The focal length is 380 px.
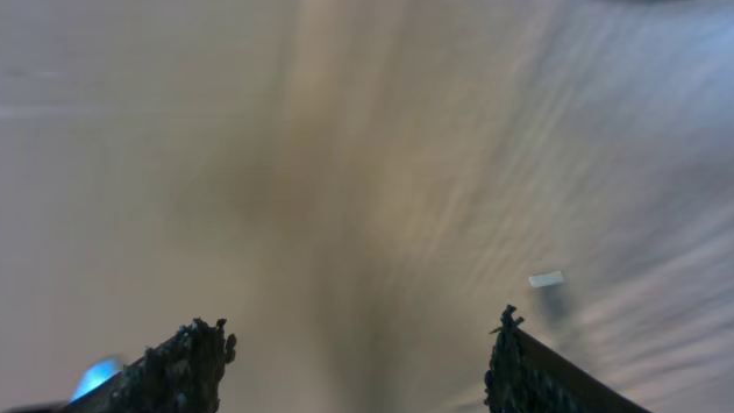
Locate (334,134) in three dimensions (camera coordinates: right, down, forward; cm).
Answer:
(-3.2, -7.2, 37.6)

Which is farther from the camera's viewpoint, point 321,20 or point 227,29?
point 227,29

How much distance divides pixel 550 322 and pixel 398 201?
0.477ft

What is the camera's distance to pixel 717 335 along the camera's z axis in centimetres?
17.1

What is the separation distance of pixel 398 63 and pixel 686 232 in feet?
0.68

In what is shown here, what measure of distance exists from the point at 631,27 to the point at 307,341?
0.50 metres

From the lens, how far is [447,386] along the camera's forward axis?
12.71 inches

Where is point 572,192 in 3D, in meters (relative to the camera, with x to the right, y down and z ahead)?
(0.112, -0.008, 0.206)

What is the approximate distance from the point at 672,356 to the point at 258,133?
0.46 m

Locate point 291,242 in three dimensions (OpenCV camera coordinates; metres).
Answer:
(-0.103, 0.049, 0.512)

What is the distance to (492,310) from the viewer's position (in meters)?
0.27

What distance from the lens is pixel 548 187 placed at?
217 mm

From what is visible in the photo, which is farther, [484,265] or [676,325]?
[484,265]

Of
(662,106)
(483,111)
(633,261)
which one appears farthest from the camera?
(483,111)

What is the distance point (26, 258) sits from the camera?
44.1 centimetres

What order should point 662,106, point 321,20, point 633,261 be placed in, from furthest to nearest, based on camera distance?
point 321,20 → point 633,261 → point 662,106

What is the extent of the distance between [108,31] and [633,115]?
0.40m

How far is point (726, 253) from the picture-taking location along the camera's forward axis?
162 millimetres

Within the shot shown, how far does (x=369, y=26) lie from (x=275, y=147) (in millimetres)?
232

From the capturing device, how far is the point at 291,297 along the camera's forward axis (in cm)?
55.4

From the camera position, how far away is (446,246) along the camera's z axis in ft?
0.95

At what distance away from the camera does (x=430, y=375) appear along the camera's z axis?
1.103ft

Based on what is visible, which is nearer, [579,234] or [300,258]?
[579,234]
